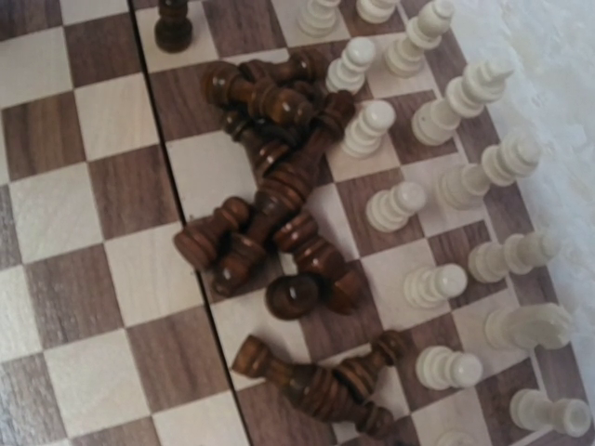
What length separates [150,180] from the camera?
0.546 feet

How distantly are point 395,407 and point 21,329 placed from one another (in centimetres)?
13.5

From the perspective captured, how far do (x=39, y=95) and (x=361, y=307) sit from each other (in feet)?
0.479

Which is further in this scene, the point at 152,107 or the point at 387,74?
the point at 387,74

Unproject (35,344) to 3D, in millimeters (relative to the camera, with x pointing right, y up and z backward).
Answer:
(-87, -41, -146)

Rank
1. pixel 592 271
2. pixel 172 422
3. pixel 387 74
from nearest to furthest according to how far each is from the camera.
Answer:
pixel 172 422
pixel 387 74
pixel 592 271

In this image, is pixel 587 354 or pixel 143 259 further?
pixel 587 354

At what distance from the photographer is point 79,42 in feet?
0.567

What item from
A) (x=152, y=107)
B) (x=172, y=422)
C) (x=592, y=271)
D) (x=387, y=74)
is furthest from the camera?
(x=592, y=271)

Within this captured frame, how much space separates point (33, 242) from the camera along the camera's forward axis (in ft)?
0.503

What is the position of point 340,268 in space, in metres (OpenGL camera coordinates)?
(0.016, -0.015, -0.159)

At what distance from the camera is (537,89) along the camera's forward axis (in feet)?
0.814

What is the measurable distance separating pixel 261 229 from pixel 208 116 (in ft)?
0.169

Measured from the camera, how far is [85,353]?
14.9 centimetres

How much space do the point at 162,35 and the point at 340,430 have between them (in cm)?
16.0

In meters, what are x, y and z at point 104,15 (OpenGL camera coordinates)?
(-0.077, 0.085, -0.178)

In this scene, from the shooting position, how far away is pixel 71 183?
161mm

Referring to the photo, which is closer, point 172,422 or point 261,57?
point 172,422

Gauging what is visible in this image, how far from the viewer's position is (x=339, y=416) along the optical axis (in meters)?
0.148

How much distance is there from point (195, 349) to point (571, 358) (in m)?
0.160

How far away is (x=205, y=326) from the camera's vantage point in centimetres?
15.9

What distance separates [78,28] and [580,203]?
10.31 inches

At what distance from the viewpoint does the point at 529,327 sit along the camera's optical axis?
15.6 cm
